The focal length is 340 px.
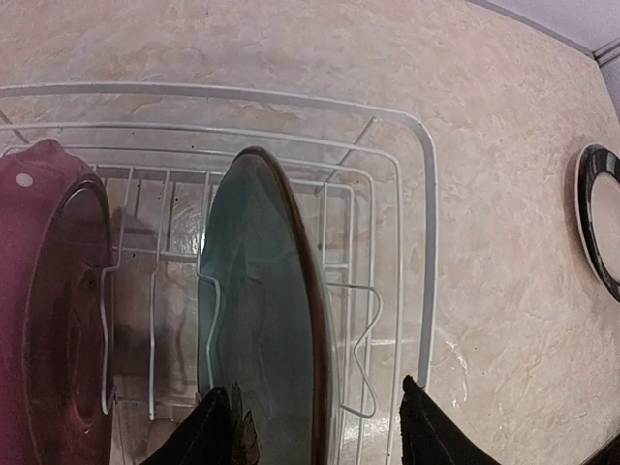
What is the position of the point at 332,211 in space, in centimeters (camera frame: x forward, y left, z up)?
(28.2, -1.8, 1.8)

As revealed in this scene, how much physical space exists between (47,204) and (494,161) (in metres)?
0.384

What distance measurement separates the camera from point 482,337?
0.301 meters

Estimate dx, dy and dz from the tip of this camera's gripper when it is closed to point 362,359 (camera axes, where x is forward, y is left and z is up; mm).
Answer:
(177, -42, -55)

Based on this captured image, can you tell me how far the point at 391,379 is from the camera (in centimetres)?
27.4

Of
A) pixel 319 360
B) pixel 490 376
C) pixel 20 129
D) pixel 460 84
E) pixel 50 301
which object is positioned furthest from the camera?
pixel 460 84

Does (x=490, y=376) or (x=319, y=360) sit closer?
(x=319, y=360)

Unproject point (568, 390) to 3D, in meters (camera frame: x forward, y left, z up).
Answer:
(0.325, -0.335, -0.206)

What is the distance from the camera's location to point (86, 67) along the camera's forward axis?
249 millimetres

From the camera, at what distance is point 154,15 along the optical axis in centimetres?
27.0

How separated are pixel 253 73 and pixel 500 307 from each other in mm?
332

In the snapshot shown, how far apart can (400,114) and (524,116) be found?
7.63 inches

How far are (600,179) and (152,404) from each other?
59.0 centimetres

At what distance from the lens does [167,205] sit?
252 millimetres

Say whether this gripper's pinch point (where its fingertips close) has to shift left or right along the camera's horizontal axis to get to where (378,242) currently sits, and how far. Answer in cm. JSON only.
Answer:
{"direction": "right", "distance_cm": 5.6}

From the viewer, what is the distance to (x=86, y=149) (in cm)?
24.1

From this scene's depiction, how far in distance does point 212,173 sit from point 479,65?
1.114ft

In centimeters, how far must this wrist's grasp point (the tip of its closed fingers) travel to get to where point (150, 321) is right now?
19.0

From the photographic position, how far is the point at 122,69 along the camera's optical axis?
0.257m

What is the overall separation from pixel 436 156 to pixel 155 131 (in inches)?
10.20

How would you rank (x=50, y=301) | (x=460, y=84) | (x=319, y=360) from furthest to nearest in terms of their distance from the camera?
(x=460, y=84)
(x=50, y=301)
(x=319, y=360)

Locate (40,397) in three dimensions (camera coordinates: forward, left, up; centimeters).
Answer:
(7.3, 8.3, -5.1)

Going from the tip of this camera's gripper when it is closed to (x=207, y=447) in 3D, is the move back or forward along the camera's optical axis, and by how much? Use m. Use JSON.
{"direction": "back", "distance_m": 0.022}

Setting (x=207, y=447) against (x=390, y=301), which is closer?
(x=207, y=447)

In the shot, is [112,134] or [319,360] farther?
[112,134]

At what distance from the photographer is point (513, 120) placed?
13.90 inches

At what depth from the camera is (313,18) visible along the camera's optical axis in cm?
30.8
